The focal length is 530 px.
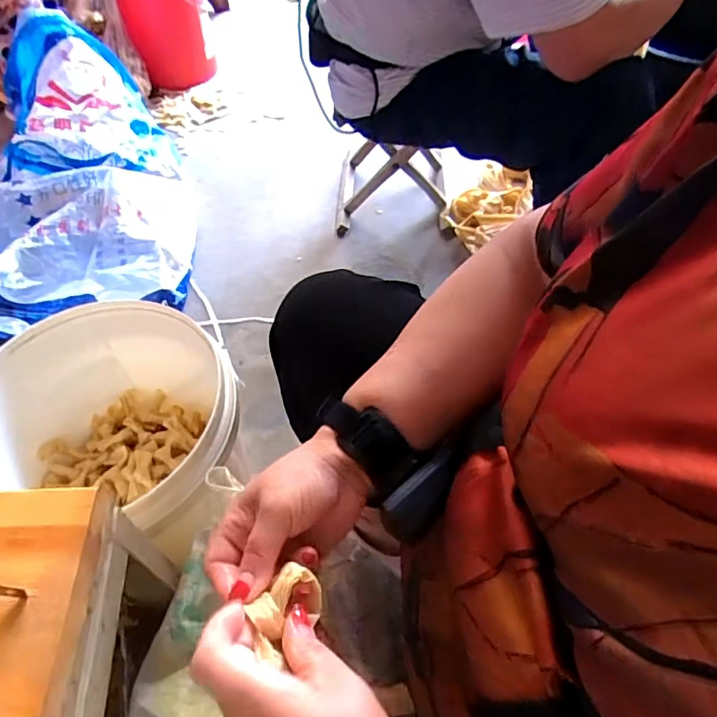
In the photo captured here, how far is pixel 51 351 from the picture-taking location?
0.65 metres

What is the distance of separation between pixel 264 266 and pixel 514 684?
101.3 centimetres

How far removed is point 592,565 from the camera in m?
0.21

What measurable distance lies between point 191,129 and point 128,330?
1053 millimetres

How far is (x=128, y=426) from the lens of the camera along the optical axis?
74.4 cm

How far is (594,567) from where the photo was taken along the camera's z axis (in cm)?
21.3

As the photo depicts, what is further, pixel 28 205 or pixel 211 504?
pixel 28 205

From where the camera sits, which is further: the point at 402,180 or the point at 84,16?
the point at 84,16

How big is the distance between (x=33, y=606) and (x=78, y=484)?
0.41 metres

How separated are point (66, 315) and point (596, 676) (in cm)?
63.8

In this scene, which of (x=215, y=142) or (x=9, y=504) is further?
(x=215, y=142)

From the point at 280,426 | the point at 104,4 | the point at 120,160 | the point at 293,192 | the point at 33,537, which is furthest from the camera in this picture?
the point at 104,4

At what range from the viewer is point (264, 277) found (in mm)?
1139

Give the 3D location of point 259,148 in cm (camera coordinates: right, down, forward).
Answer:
(-28.9, -60.2, 149.2)

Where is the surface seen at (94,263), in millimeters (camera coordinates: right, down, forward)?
(-558, -200, 1081)

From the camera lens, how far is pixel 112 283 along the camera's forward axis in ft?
3.51

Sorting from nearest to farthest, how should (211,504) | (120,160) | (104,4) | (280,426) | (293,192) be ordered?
(211,504), (280,426), (120,160), (293,192), (104,4)

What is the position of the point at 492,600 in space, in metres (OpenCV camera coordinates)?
(0.068, 0.126, 0.281)

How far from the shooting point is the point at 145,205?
1.13 metres

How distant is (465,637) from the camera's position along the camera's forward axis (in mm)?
296

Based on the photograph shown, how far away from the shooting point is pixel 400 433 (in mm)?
368

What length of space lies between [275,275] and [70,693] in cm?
90.9

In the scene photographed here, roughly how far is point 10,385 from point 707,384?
713 mm
